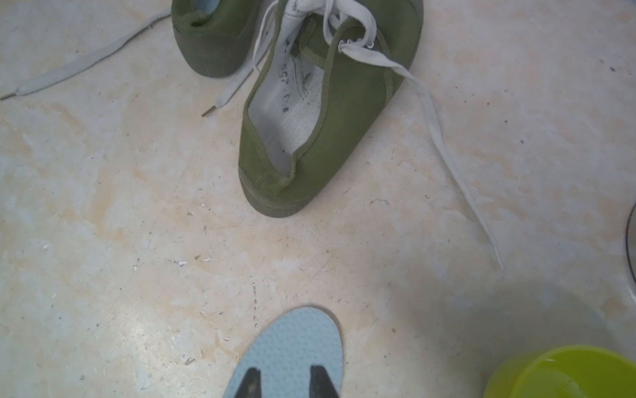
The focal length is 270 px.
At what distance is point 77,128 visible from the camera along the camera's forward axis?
0.822ft

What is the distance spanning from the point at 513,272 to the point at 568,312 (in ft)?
0.160

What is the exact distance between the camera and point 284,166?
205 mm

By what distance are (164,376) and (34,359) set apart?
11.3 centimetres

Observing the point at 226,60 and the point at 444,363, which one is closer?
the point at 444,363

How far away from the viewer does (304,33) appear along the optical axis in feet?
0.753

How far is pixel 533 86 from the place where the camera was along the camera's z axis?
0.299 meters

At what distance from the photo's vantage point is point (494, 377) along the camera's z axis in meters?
0.207

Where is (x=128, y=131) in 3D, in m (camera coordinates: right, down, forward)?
(-0.188, -0.062, 0.254)

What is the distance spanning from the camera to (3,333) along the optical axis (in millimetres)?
197

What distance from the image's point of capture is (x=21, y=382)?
189 mm

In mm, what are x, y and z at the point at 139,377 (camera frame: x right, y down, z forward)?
(-146, 135, 199)

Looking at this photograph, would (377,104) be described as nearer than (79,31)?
Yes

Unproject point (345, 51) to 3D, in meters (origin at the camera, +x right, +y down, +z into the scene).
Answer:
(0.020, -0.106, 0.221)

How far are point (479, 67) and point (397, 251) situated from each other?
198 millimetres

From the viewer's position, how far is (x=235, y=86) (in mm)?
276

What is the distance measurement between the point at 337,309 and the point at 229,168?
0.502 ft

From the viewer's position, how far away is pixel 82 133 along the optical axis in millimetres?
250

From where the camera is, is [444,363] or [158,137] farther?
[158,137]

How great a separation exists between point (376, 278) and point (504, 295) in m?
0.105

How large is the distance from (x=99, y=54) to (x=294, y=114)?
223 mm
